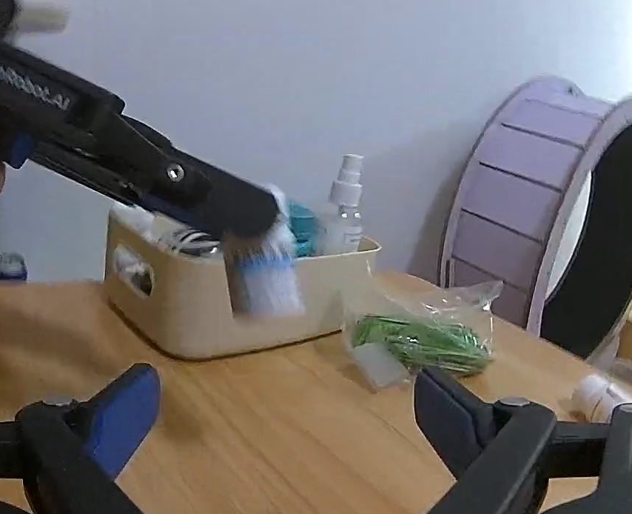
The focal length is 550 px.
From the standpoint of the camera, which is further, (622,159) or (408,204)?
(622,159)

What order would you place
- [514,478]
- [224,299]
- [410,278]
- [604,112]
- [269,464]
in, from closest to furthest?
1. [514,478]
2. [269,464]
3. [224,299]
4. [410,278]
5. [604,112]

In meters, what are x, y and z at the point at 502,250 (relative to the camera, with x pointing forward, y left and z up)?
(1.178, -0.414, 0.013)

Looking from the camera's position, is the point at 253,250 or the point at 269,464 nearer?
the point at 253,250

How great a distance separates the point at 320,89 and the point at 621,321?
4.075 ft

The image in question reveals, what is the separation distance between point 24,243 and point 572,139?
1.128 meters

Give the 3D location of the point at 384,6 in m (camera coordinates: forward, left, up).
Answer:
(1.106, -0.154, 0.541)

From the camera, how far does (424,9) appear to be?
1.173m

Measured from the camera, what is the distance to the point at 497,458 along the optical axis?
0.078 metres

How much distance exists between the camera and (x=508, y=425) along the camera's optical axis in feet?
0.297

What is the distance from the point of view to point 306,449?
289 mm

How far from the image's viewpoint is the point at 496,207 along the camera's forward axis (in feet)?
3.924

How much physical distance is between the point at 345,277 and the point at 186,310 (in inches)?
5.20

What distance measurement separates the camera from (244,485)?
0.249 meters

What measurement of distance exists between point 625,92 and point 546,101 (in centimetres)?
99.5

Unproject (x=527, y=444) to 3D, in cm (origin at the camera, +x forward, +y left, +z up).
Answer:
(8.1, -3.4, -3.0)

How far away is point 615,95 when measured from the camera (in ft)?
6.109

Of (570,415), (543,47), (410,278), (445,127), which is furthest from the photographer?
(543,47)

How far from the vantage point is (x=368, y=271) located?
431mm

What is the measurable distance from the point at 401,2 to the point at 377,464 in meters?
1.090

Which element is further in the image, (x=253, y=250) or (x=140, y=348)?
(x=140, y=348)

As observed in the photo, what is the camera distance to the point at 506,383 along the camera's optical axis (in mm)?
415

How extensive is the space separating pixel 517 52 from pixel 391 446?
1411 mm
